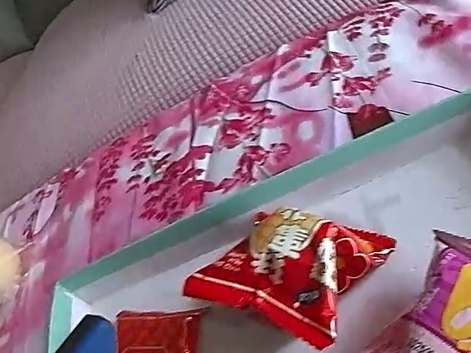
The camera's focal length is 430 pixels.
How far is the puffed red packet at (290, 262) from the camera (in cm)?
17.7
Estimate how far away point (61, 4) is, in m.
0.761
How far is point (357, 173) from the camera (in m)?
0.231
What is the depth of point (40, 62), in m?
0.579
